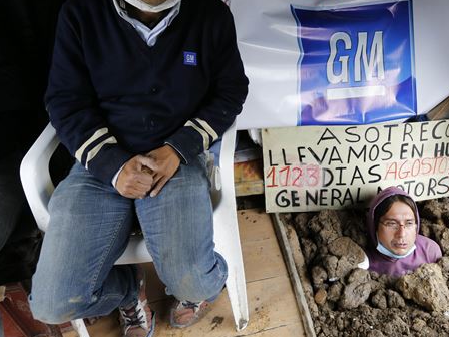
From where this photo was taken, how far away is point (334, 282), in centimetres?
about 151 centimetres

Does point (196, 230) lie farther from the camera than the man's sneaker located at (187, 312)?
no

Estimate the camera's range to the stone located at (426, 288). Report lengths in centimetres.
about 143 centimetres

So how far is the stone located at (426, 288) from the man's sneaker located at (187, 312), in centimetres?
about 69 centimetres

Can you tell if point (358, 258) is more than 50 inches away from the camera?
yes

